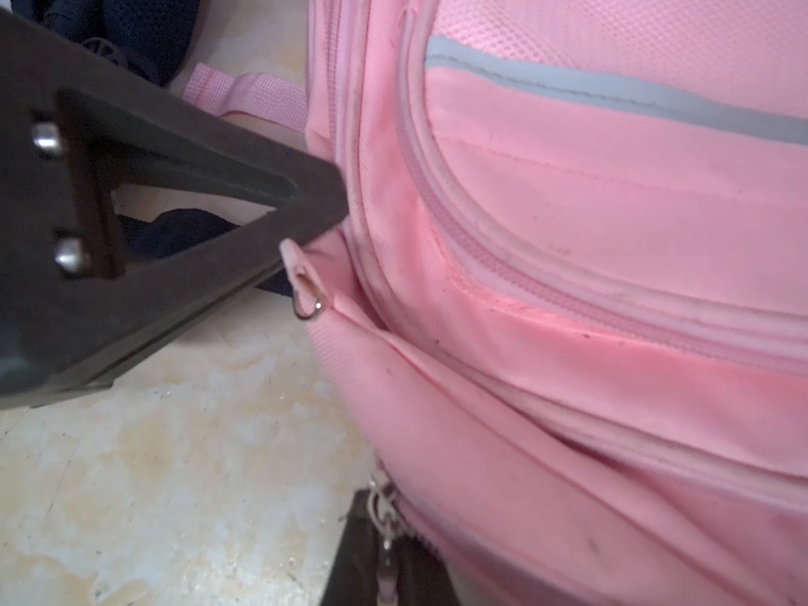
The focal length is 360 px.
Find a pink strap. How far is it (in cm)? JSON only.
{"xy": [262, 95], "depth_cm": 19.0}
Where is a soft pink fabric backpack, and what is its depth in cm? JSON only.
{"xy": [598, 294], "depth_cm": 9.1}
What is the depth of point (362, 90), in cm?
11.2
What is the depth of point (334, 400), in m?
0.150
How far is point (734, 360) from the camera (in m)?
0.088
